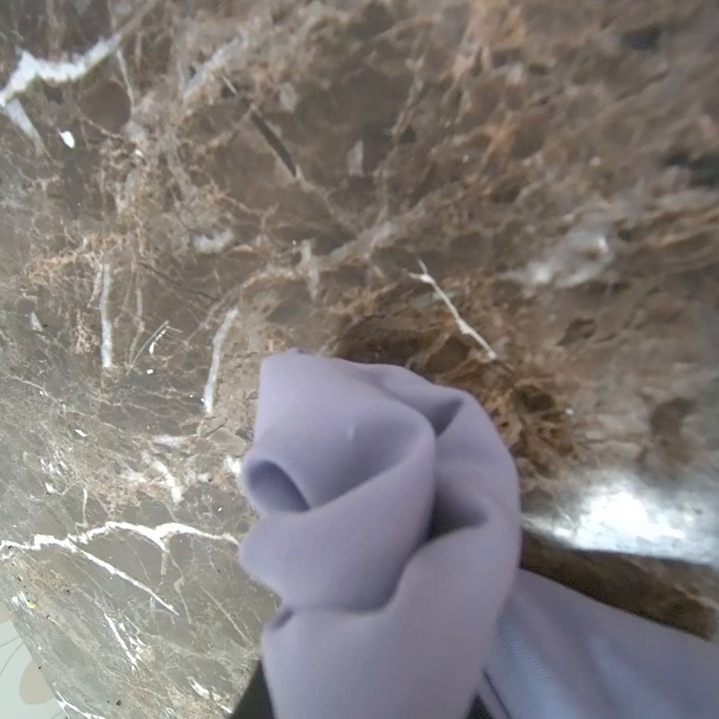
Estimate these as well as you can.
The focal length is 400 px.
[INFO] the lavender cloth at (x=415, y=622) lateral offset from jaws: right 1 cm
